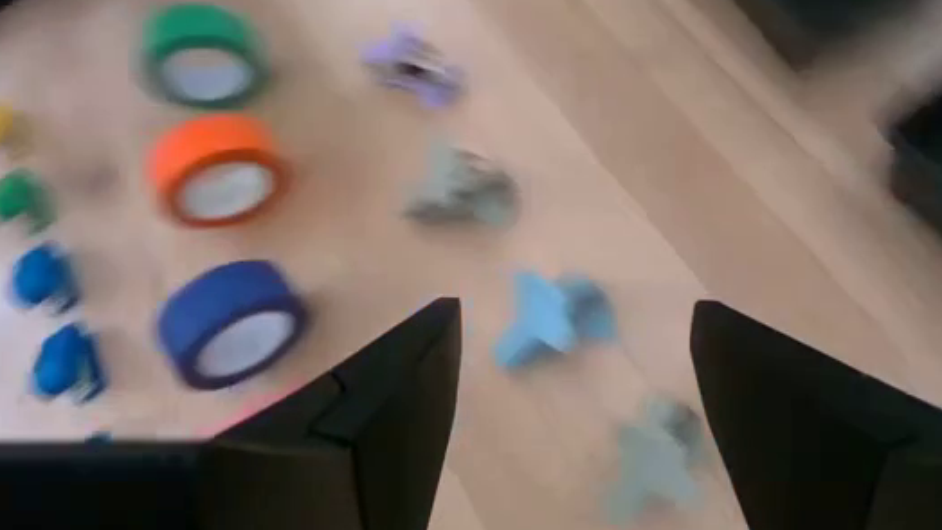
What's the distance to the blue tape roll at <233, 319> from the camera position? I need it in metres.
0.24 metres
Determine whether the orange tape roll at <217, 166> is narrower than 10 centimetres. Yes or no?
yes
